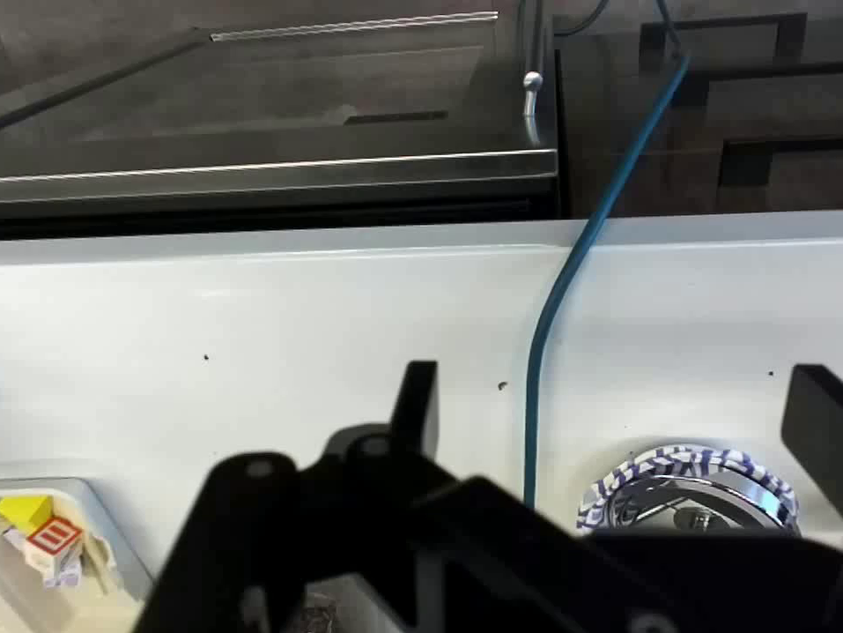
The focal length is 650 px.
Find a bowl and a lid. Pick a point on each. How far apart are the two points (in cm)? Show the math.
Bowl: at (686, 457), depth ≈ 41.9 cm
Lid: at (704, 500), depth ≈ 41.6 cm
Offset in the image plane ≈ 2.9 cm
Depth offset = 41.9 - 41.6 = 0.3 cm
Distance = sqrt(offset in the image plane^2 + depth offset^2) = sqrt(2.9^2 + 0.3^2) = 2.9 cm
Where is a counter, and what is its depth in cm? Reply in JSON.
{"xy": [360, 327], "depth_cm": 42.9}
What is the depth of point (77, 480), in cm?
53.0
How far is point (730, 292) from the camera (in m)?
0.393
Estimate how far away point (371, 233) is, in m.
0.411
